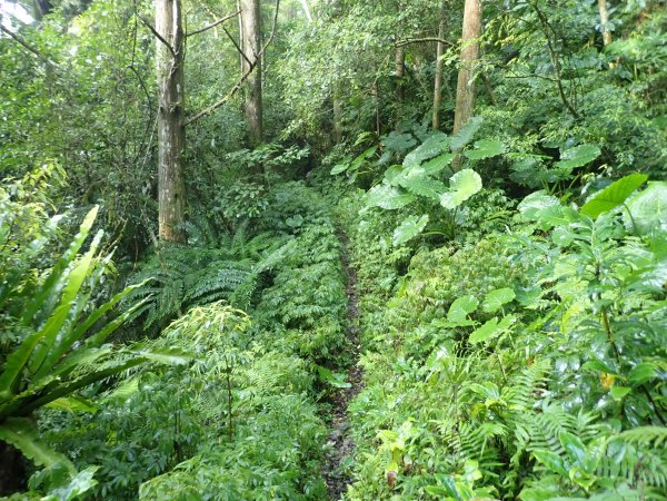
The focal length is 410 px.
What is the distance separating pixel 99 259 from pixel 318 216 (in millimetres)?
4840

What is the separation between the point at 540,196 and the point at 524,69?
2112 millimetres

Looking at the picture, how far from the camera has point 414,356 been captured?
11.7ft

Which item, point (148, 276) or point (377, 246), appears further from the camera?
point (377, 246)

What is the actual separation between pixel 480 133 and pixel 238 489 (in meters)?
5.58

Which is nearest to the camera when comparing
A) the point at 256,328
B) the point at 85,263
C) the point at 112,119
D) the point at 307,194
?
the point at 85,263

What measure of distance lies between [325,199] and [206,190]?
308cm

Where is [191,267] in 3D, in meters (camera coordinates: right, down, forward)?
(-1.93, 0.24, 5.58)

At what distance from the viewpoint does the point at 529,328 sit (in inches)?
115

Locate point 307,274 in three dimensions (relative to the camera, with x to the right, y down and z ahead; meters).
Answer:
(-0.34, 0.31, 5.36)

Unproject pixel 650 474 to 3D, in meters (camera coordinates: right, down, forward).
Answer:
(1.04, 0.73, 1.33)

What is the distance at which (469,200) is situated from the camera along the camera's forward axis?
17.9 ft

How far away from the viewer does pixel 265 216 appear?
697 centimetres

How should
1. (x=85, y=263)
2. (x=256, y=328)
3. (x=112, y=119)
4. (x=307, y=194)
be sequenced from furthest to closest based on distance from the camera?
(x=307, y=194) > (x=112, y=119) > (x=256, y=328) > (x=85, y=263)

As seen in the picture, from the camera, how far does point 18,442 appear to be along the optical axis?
197cm

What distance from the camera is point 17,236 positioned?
9.05 feet

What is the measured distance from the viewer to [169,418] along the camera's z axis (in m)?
2.55

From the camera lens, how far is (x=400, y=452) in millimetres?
2414

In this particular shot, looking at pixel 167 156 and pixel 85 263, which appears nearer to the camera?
pixel 85 263

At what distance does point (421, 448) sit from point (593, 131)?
14.3 feet

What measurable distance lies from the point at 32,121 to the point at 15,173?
826 millimetres

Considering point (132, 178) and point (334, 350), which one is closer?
point (334, 350)

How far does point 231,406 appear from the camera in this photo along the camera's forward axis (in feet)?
9.48
